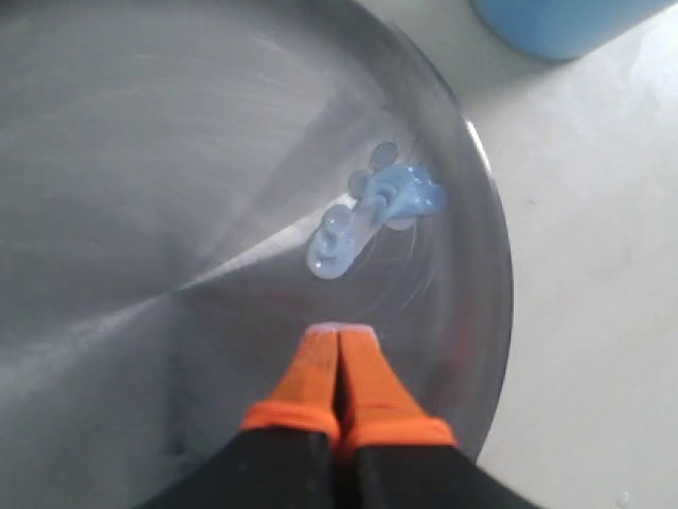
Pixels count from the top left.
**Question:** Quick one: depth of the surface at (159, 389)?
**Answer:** 19.1 cm

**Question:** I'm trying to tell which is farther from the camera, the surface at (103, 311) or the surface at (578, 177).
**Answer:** The surface at (578, 177)

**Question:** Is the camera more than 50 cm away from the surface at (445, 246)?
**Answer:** Nope

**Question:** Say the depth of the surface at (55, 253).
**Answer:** 18.8 cm

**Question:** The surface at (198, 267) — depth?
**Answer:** 19.7 cm

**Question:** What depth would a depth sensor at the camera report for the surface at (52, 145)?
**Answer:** 19.0 cm

